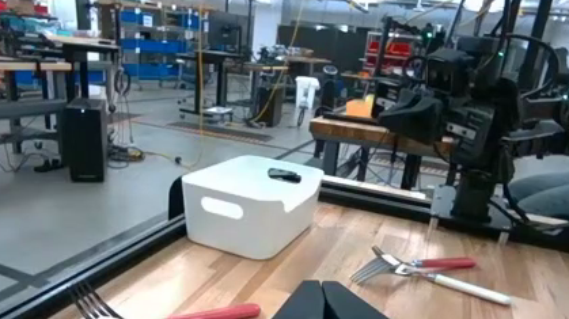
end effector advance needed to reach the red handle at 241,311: 10.8 inches
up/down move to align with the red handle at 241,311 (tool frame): down 6.6 inches
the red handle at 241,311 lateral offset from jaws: left 2.1 inches
